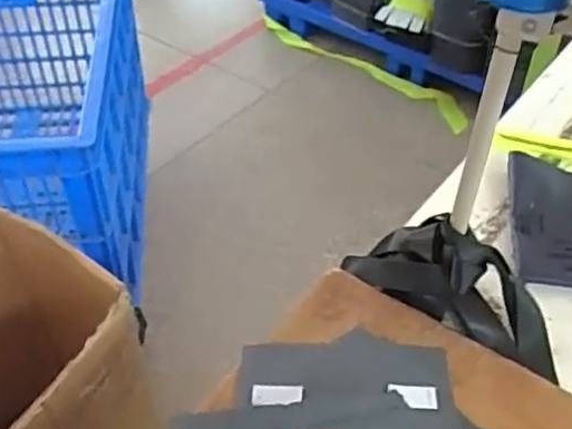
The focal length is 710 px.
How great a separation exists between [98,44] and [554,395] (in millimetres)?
2065

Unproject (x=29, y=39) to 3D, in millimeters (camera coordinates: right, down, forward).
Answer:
(-823, -563, 2350)

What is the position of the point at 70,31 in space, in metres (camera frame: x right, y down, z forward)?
(-0.684, -0.583, 2.320)

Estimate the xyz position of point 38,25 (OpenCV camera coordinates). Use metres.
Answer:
(-0.789, -0.606, 2.333)

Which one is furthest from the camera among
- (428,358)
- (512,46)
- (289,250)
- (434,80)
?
(434,80)

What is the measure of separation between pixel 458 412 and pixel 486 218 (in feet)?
0.80

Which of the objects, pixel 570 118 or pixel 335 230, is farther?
pixel 335 230

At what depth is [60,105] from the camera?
2437mm

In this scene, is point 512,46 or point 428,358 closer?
point 512,46

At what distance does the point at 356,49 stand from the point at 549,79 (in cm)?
207.0

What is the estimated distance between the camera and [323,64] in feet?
9.40

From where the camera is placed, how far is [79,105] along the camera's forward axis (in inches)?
94.43

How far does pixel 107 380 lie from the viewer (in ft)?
2.92

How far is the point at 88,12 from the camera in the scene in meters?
2.28

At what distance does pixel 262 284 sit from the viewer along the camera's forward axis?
191.1 centimetres

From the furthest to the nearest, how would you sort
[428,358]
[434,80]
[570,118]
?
[434,80], [570,118], [428,358]

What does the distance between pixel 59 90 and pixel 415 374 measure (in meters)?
2.12

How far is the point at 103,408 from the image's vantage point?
3.003 ft

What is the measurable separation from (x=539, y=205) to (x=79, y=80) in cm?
198.7

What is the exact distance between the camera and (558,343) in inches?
23.55

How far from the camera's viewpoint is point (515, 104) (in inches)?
33.32

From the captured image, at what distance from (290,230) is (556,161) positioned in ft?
4.33

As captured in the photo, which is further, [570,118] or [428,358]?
[570,118]
